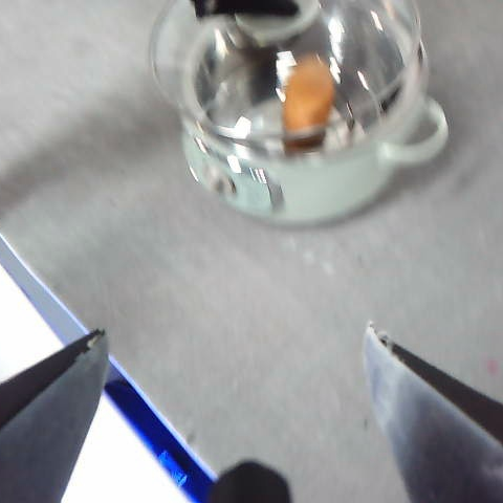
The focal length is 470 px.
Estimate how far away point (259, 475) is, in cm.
13.0
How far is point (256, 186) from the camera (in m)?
0.440
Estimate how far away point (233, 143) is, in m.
0.423
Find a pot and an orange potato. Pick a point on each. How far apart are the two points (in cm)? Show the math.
Pot: pixel (319, 178), depth ≈ 42.6 cm
Orange potato: pixel (308, 95), depth ≈ 47.2 cm
Offset across the image ≈ 8.9 cm
Depth offset = 47.2 - 42.6 = 4.6 cm
Distance = sqrt(offset across the image^2 + depth offset^2) = sqrt(8.9^2 + 4.6^2) = 10.0 cm
